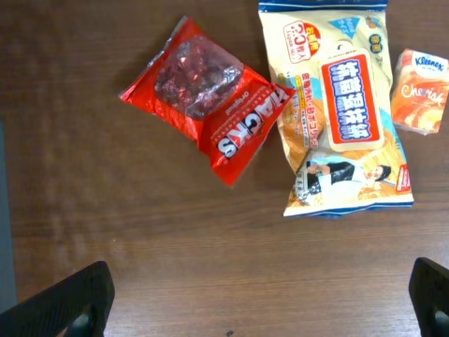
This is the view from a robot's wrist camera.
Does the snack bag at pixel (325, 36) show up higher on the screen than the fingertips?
Yes
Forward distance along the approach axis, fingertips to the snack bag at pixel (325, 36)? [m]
0.254 metres
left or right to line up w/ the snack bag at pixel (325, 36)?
Right
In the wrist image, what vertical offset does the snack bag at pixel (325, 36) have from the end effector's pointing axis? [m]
Up: 0.059 metres
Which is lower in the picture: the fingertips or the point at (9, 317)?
The point at (9, 317)
